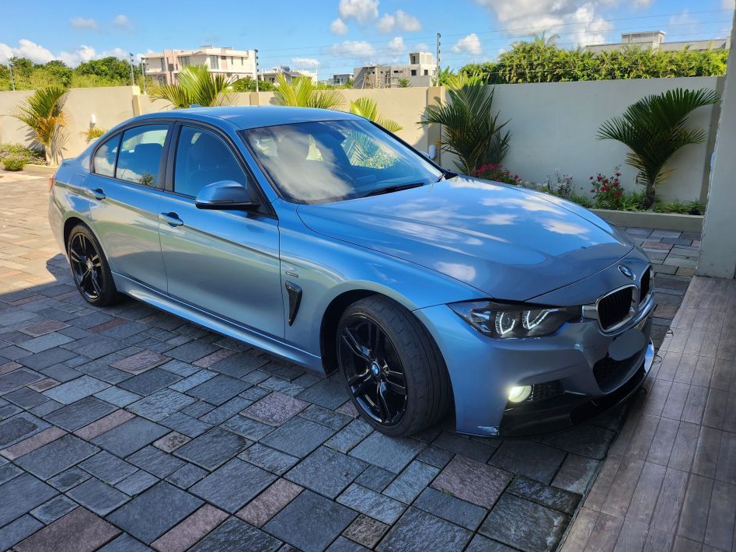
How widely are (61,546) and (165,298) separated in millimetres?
2096

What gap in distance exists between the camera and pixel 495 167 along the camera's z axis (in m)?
9.28

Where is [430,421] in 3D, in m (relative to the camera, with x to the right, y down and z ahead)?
(0.29, 0.68, 2.79)

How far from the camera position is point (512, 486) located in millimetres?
2643

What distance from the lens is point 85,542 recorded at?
237 cm

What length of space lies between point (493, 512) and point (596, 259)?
1261 mm

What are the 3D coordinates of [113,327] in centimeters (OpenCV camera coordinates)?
(-202, 41, 467)

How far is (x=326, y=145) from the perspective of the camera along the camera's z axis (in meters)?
3.82

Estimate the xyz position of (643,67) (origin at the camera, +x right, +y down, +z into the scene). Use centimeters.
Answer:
(804, -608, 1720)

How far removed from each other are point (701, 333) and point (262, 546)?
329 cm

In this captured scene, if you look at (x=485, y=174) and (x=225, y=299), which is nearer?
(x=225, y=299)

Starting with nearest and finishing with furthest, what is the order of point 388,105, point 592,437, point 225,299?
point 592,437
point 225,299
point 388,105

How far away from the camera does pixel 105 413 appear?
337 centimetres

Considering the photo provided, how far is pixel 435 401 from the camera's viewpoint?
2.73 metres

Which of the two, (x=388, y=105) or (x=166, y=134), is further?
(x=388, y=105)

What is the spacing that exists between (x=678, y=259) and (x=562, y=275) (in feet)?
13.4

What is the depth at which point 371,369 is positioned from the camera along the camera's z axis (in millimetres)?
2981

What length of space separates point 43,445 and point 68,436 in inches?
4.9

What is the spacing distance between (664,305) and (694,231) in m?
3.16

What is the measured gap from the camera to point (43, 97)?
15365 mm

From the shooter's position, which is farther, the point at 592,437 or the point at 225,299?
the point at 225,299

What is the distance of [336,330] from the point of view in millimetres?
3143

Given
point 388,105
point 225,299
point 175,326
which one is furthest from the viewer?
point 388,105
